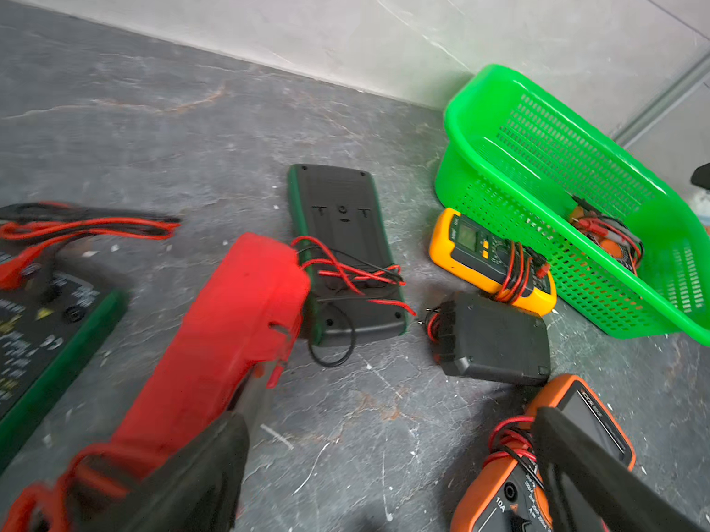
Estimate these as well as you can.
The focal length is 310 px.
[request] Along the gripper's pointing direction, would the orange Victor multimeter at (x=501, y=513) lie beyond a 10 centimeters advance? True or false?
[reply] false
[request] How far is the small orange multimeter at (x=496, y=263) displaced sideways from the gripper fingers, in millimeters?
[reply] right 107 millimeters
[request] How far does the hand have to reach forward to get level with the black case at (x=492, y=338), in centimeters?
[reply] 14.2 centimeters
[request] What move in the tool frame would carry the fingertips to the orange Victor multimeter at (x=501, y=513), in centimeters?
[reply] right 7.4 centimeters, down 14.6 centimeters, forward 4.7 centimeters
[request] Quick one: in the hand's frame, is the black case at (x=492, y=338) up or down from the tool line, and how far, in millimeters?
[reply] down 88 millimeters
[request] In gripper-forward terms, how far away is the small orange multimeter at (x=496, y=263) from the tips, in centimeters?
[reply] 21.2 centimeters
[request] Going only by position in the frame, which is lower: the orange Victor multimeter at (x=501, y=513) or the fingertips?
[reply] the orange Victor multimeter at (x=501, y=513)
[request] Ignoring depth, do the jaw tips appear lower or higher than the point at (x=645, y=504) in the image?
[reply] higher
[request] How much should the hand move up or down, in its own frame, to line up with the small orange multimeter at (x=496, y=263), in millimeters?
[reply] down 58 millimeters
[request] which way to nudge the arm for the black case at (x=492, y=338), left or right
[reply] right
